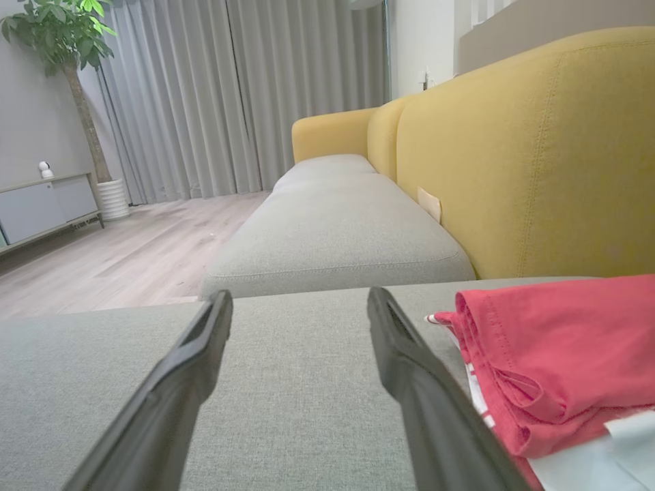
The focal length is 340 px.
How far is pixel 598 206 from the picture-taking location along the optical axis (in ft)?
1.735

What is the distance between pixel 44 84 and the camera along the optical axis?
8.965 feet

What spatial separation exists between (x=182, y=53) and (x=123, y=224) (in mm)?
1862

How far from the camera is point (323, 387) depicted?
0.269 m

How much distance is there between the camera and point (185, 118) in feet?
11.794

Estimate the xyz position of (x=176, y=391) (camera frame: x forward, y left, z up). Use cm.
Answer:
(6.8, 3.3, -3.2)

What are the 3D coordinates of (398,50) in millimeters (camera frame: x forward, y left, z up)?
(2971, -579, 1617)

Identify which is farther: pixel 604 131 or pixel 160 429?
pixel 604 131

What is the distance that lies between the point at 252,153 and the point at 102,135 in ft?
5.290

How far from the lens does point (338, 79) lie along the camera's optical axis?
3515 mm

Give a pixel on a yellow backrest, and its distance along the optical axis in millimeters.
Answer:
[553,157], 521 millimeters

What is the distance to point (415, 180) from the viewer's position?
1.220 m

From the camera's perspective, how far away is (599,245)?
0.546 meters

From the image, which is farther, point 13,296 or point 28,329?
point 13,296

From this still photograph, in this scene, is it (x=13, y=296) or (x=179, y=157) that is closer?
(x=13, y=296)

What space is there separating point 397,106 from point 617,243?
1.328m

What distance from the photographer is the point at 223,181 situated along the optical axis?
381.3cm

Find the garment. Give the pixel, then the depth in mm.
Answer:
(594, 354), 214 mm

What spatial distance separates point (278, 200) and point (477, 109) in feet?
2.285
